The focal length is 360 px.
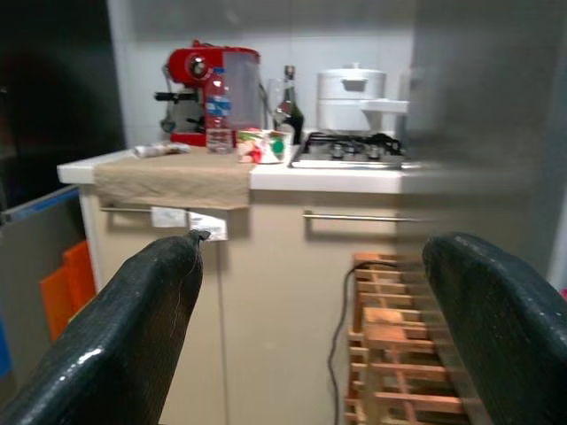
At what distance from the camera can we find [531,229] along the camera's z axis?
0.806 feet

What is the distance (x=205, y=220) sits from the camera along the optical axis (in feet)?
2.259

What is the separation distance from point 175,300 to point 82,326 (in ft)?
0.074

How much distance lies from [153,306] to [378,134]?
0.911 m

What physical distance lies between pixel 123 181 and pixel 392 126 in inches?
26.98

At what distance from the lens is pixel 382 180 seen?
651mm

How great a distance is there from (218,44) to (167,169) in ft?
1.947

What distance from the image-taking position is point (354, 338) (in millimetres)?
722

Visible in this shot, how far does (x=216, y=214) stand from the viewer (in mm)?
692

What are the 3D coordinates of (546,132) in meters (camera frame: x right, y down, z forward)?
(0.168, -0.050, 0.225)

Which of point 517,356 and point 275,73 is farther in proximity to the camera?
point 275,73

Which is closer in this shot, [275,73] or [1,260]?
[1,260]

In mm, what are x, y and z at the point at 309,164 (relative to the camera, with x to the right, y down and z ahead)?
(51, -95, 719)

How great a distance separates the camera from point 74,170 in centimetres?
71.5

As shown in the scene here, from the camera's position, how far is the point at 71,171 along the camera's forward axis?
0.717m

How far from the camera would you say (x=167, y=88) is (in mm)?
1163

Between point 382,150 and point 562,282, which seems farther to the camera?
point 382,150
